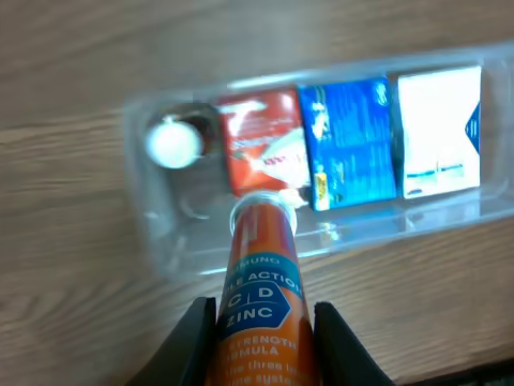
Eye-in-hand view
<question>What does the white cap at (174,145) measure across?</question>
<answer>3.3 centimetres</answer>
<question>Tell me how far it is between the white cap at (174,145) and the container at (183,198).</question>
<answer>13.0 centimetres</answer>
<question>depth from camera for the white cap at (174,145)</question>
<answer>21.9 centimetres</answer>
<question>Which is nearer to us in this shot, the orange tube at (265,350) or the container at (183,198)?</question>
<answer>the orange tube</answer>
